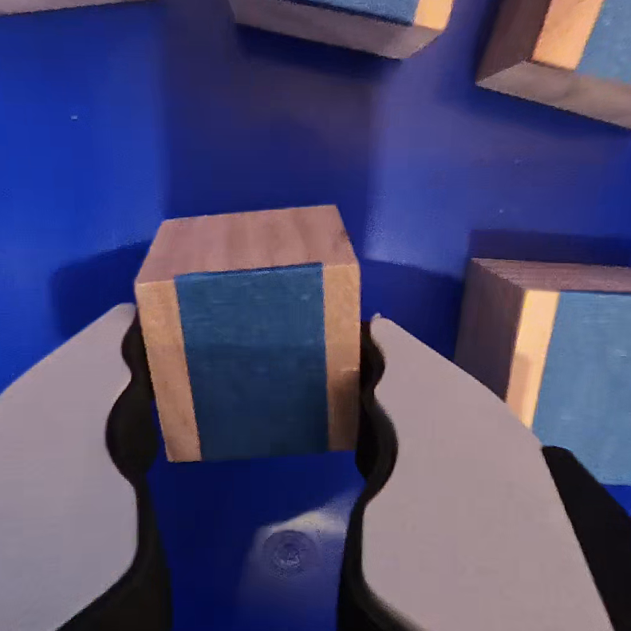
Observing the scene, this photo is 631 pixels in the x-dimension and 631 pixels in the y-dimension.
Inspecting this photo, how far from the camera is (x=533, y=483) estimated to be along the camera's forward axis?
0.087 metres

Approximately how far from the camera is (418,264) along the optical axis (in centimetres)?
16.1

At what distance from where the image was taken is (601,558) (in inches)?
3.01

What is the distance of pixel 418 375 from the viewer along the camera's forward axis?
108 mm

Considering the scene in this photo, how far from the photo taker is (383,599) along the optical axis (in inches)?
2.69
